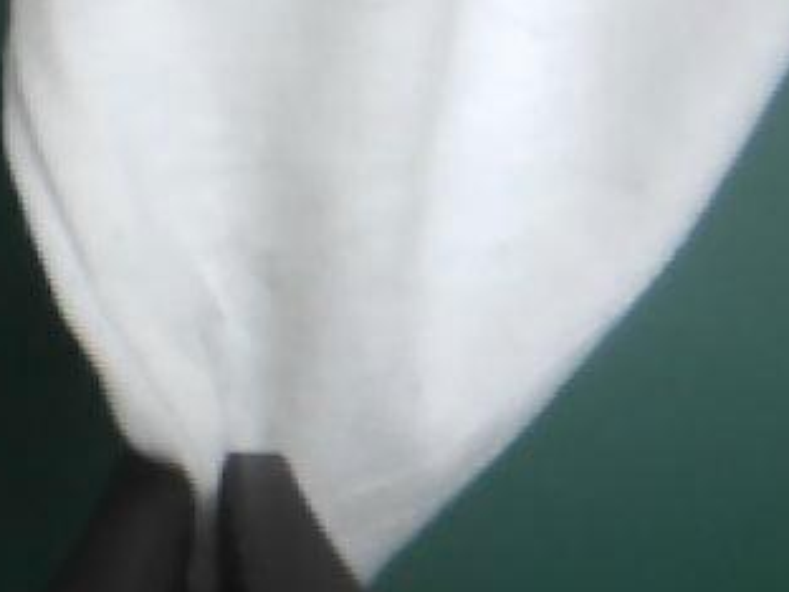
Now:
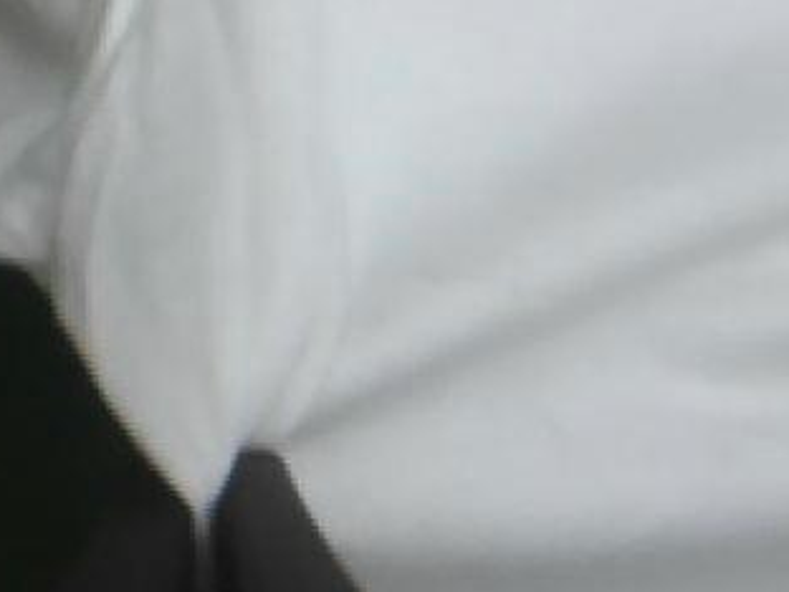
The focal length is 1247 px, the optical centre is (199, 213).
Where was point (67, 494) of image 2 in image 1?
out of view
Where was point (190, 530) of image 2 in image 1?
on the gripper
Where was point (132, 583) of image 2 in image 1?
on the gripper
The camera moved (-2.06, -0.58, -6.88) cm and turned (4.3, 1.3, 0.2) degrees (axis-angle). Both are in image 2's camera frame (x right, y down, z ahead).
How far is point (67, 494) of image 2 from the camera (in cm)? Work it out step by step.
Same point in image 1: out of view, so can't triangulate
Depth by eye ≈ 24.8 cm
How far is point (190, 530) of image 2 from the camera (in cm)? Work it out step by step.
Same point in image 1: it moves with the camera, so can't triangulate
Depth by eye ≈ 10.1 cm
